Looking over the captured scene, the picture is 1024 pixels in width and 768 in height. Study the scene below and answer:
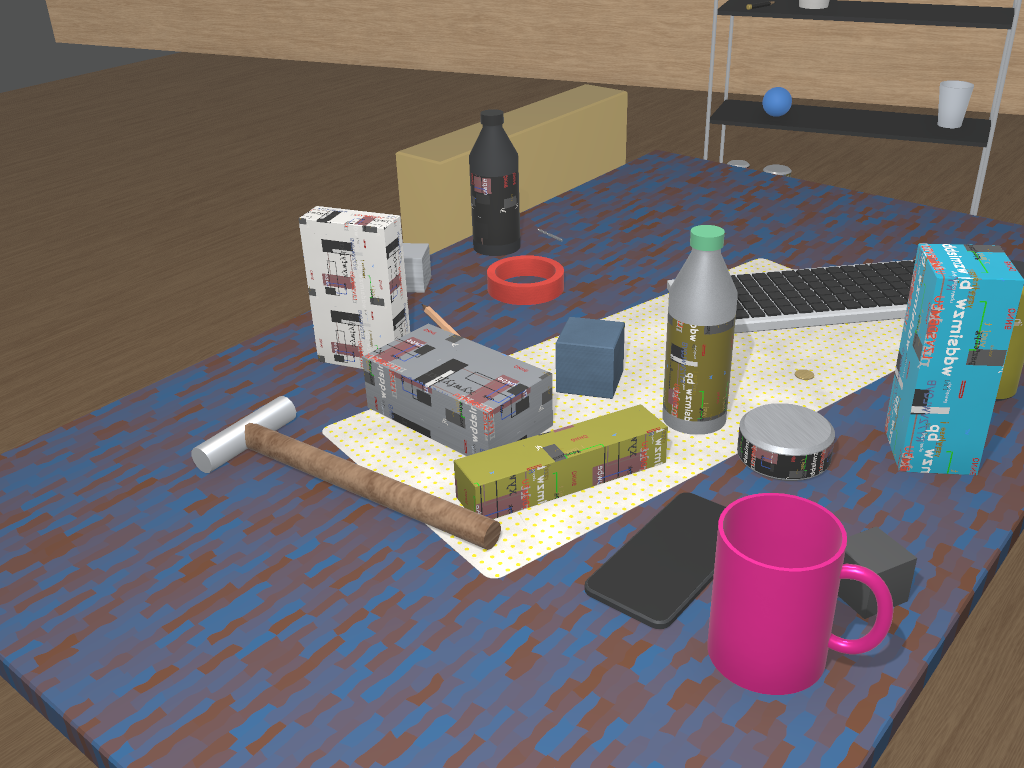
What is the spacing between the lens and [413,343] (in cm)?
104.4

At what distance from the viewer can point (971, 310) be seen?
2.780ft

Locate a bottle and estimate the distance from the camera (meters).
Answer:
(700, 337), 0.942 meters

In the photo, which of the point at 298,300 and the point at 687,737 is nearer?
the point at 687,737

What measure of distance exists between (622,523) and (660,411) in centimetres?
18.7

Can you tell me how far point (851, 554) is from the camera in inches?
30.40

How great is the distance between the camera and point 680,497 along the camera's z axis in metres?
0.896

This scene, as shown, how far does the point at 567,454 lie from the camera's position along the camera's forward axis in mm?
900

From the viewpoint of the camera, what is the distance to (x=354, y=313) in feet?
3.585

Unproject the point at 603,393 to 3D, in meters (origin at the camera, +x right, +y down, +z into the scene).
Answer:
(0.094, 0.010, 1.055)

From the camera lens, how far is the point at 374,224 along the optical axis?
3.401ft

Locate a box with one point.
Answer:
(951, 356)

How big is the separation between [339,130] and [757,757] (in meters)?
3.807

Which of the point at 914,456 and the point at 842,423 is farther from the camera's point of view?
the point at 842,423

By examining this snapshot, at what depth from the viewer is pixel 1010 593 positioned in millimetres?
1719

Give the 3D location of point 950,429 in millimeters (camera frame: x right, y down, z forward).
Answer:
(385, 40, 905)

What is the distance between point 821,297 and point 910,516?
1.302ft

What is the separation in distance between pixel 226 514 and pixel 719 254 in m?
0.496

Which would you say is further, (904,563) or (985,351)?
(985,351)
